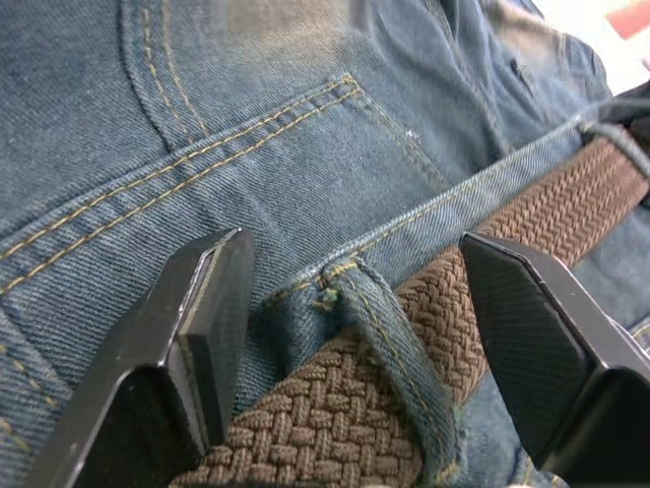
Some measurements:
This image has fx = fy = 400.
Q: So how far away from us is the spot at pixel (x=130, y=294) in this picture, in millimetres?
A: 84
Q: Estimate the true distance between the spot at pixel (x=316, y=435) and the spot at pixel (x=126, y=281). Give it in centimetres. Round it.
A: 5
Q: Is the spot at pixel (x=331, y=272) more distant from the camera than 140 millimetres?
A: nope
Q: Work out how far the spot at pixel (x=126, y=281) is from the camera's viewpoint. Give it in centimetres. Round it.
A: 8
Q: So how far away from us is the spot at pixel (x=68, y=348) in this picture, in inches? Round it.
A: 3
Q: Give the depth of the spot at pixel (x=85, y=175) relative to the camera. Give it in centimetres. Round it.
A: 9
